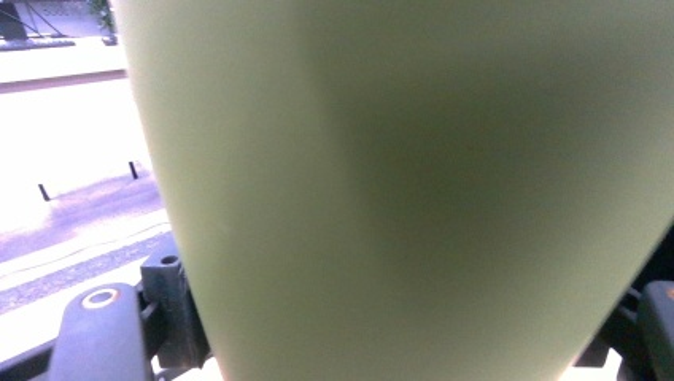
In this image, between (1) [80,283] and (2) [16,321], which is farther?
(1) [80,283]

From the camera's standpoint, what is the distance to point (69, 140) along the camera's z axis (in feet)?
4.012

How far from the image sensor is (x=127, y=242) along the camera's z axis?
141.6 cm

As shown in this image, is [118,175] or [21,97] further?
[118,175]

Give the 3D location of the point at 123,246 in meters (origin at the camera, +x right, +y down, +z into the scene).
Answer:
(-0.867, 0.228, 1.389)

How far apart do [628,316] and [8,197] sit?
7.747ft

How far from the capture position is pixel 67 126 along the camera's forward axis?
1.201 metres

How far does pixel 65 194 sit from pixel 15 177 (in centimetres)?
58.8

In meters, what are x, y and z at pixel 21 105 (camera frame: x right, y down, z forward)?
(-1.026, -0.277, 1.114)

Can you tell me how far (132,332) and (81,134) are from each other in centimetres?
148.6

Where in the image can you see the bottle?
(398,183)

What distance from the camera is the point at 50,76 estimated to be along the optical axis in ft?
3.587

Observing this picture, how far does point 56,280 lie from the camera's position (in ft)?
4.008

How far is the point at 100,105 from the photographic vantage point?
121.7cm

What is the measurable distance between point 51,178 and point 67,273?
355mm

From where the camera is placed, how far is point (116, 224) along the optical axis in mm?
1516

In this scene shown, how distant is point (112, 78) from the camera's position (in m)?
1.201

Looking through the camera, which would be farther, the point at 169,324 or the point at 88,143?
the point at 88,143
